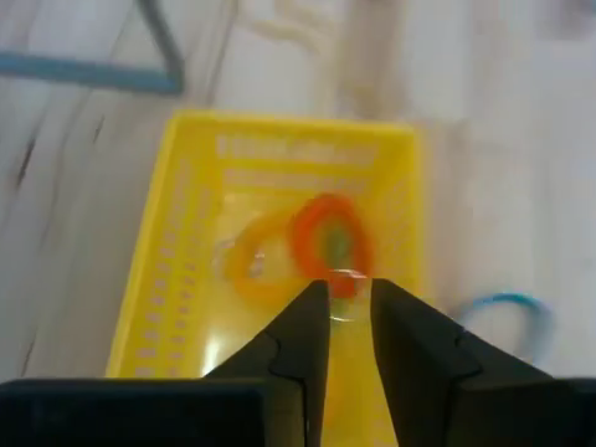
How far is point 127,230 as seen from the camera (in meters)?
0.226

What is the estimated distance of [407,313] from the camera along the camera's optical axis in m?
0.082

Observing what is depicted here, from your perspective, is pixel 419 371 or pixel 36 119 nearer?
pixel 419 371

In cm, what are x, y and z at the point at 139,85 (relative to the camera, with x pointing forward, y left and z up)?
(25.9, 10.0, 8.8)

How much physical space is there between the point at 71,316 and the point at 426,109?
0.235 metres

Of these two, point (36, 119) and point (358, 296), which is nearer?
point (358, 296)

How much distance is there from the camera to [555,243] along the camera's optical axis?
0.718ft

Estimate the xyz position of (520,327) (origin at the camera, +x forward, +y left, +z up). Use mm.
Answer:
(203, -117, -54)

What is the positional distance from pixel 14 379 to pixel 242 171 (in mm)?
154

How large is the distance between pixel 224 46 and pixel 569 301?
0.853 ft

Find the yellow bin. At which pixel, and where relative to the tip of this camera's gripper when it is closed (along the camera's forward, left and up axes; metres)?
(196, 186), offset (0.092, 0.065, 0.038)

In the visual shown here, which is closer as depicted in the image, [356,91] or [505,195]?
[505,195]

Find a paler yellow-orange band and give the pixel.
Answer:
(247, 260)

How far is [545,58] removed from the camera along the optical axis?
0.867ft

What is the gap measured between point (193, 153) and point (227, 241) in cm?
5.2

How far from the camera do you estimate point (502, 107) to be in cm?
25.1

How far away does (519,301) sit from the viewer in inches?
8.18

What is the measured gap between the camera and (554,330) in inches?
7.96

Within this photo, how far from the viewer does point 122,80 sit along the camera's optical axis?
261 millimetres
